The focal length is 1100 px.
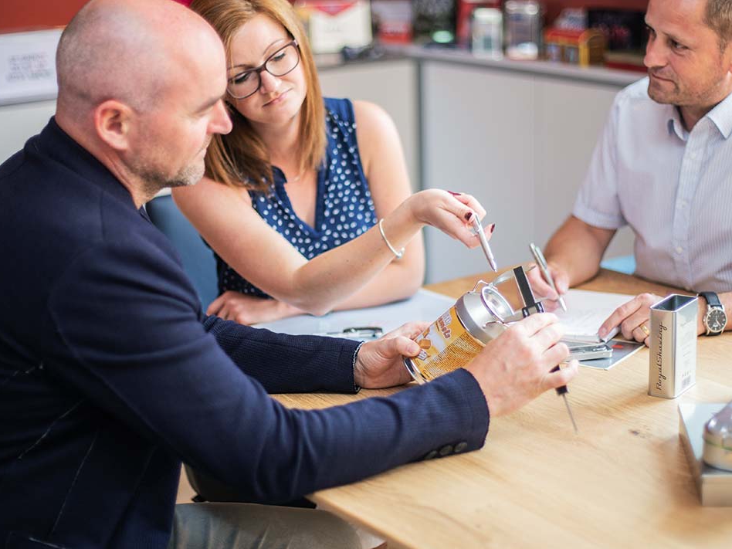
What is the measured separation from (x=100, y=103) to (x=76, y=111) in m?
0.04

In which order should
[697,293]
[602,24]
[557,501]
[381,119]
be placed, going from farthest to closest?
[602,24], [381,119], [697,293], [557,501]

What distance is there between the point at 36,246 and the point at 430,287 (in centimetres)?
109

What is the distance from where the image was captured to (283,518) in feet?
5.49

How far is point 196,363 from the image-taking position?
1323 mm

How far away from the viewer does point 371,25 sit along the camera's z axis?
4.52 m

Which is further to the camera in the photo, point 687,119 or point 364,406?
point 687,119

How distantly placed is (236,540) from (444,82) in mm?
2870

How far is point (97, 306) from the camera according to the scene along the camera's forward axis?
1301 millimetres

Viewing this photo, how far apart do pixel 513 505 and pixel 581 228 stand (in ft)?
3.70

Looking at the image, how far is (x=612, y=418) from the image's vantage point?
1.57 meters

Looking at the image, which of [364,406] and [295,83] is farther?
[295,83]

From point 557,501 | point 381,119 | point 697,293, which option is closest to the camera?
point 557,501

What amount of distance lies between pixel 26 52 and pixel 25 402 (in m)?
2.54

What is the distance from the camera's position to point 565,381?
150 centimetres

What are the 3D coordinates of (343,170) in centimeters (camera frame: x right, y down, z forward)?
(-5, -22, 236)

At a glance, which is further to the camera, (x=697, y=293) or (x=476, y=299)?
(x=697, y=293)

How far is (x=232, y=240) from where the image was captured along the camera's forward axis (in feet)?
7.07

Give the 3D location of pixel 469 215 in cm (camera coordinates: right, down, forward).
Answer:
(17, -10, 180)

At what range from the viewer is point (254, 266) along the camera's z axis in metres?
2.12

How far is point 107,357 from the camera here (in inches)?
51.3

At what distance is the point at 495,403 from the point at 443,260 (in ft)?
9.79

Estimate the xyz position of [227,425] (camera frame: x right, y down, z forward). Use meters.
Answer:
(-0.17, 0.18, 1.33)
